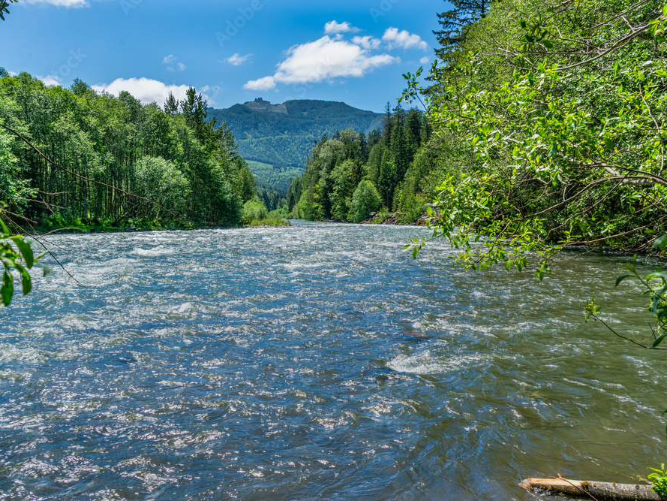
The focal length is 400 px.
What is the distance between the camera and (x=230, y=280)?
1387 cm

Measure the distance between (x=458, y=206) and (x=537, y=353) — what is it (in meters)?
4.62

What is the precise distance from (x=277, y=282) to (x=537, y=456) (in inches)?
399

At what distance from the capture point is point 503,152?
4.69 metres

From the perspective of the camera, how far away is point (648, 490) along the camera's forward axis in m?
3.53

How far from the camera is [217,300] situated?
36.8 ft

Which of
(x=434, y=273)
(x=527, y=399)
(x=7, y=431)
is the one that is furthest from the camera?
(x=434, y=273)

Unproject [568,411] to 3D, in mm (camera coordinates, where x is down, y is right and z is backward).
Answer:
(2220, 3246, -5504)

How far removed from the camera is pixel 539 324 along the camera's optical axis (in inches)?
356

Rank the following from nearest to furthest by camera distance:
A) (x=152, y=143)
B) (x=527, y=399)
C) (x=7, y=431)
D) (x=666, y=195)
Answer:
(x=666, y=195) → (x=7, y=431) → (x=527, y=399) → (x=152, y=143)

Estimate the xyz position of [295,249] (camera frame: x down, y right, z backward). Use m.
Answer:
(-0.04, -2.16, -23.06)

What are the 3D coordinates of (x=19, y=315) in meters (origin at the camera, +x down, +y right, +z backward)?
(1.51, -7.26, -9.28)

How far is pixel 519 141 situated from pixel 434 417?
12.2 feet

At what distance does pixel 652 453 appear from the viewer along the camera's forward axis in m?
4.55

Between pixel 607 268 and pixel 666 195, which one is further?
pixel 607 268

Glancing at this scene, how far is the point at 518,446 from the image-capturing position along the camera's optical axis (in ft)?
15.7

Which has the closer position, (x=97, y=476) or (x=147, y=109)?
(x=97, y=476)

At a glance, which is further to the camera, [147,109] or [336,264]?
[147,109]

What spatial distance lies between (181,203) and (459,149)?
33328mm

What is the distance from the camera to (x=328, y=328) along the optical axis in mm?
8977

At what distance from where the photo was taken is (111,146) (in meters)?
49.9

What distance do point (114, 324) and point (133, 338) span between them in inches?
46.1

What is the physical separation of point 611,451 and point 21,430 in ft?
23.4
